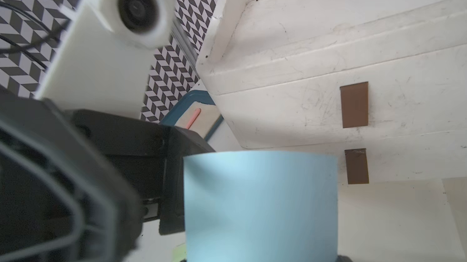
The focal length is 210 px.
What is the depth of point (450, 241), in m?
0.244
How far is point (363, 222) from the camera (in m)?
0.287
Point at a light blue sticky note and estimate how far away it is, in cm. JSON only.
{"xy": [261, 199], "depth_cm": 6.6}
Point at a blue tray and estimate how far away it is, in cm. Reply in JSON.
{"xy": [200, 96], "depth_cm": 63.3}
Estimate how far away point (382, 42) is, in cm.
14.1
